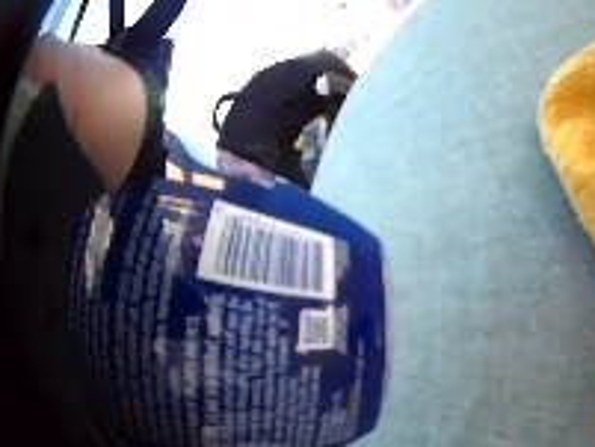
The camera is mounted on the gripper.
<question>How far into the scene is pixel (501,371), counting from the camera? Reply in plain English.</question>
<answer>0.084 m or so.</answer>
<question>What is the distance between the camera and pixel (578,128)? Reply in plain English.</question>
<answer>Roughly 0.052 m.</answer>
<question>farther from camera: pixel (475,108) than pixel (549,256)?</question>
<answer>yes</answer>
